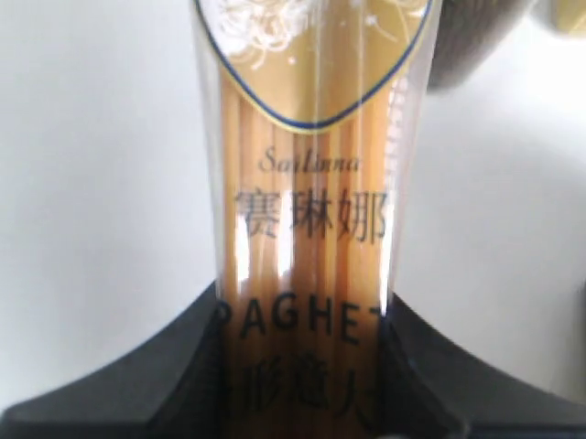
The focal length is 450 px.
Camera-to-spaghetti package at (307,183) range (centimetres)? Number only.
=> 8.5
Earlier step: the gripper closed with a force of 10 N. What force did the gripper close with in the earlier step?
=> A force of 10 N
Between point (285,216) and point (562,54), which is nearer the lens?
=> point (285,216)
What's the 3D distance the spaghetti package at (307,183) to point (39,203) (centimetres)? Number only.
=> 23.9
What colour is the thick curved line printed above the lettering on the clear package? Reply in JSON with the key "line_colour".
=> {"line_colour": "blue"}
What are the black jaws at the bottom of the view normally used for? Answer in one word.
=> Gripping
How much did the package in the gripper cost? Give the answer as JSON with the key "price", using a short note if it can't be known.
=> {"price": "can't tell from the photo"}
